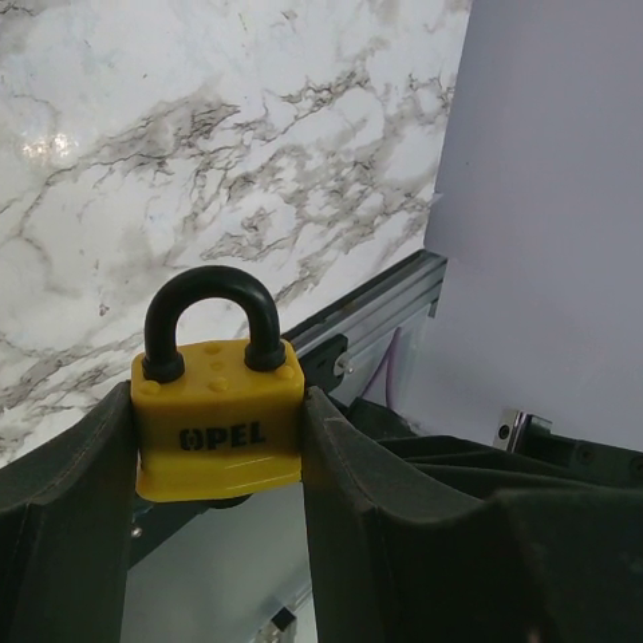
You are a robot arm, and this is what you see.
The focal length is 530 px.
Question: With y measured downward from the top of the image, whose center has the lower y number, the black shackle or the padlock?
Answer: The black shackle

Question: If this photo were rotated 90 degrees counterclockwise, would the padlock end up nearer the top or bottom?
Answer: Bottom

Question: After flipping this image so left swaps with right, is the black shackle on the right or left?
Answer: Right

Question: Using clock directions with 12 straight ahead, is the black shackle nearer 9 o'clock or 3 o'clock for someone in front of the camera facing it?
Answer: 3 o'clock

